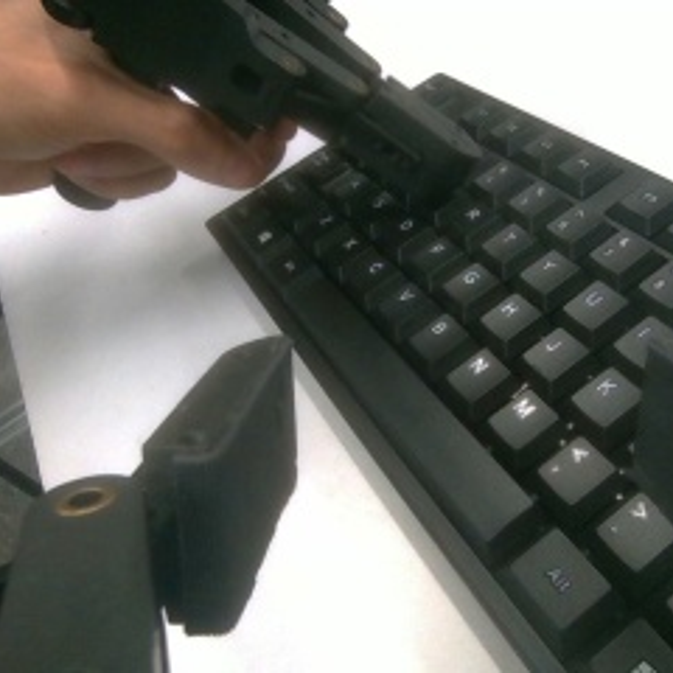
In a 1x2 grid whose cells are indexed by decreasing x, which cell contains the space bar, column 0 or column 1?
column 0
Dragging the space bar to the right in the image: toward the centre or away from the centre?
away from the centre
